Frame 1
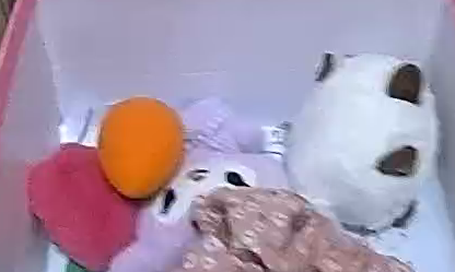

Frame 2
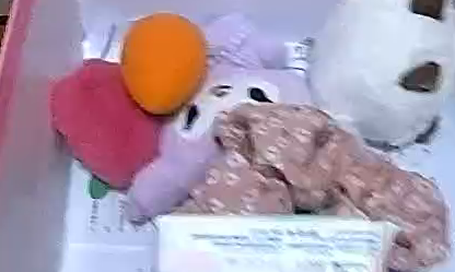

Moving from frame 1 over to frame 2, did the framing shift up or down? Down.
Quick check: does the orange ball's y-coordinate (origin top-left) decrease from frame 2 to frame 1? No.
